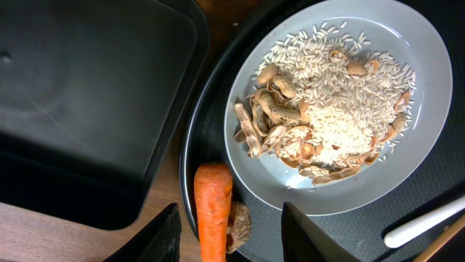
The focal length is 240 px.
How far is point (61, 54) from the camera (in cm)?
17.9
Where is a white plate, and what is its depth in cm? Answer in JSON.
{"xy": [401, 33], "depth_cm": 18.0}
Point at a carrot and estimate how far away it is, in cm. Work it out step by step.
Location: (213, 177)
Edge pixels: (197, 212), (229, 212)
Apparent size = 229 − 197 = 32 px
Physical size ≈ 2.7 cm
Depth = focal length × physical size / apparent size = 240 × 2.7 / 32 = 20.2 cm
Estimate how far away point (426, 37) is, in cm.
17.4
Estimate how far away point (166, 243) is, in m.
0.08
